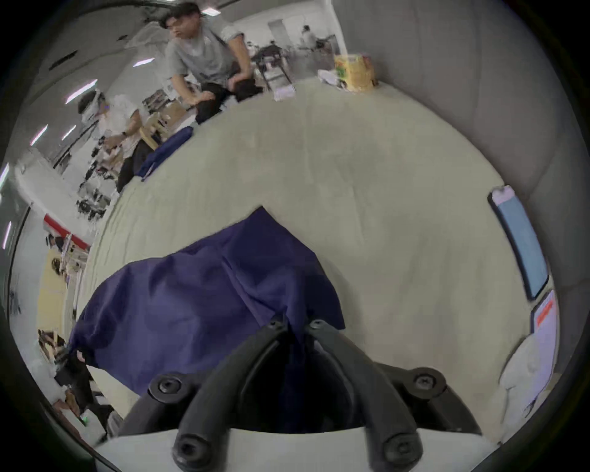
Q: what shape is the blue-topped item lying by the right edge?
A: It's a flat, elongated rectangle with rounded corners.
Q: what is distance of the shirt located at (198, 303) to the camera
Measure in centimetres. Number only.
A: 16
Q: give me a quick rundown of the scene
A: A black gripper is over a pale, flat surface, with a bunched-up navy cloth at its jaws. A few small items sit along the edges beside a grey panel on the right. People are seated in the background of a bright indoor room with ceiling lights.
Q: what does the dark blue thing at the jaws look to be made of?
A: Woven fabric
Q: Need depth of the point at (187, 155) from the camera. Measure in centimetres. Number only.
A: 46
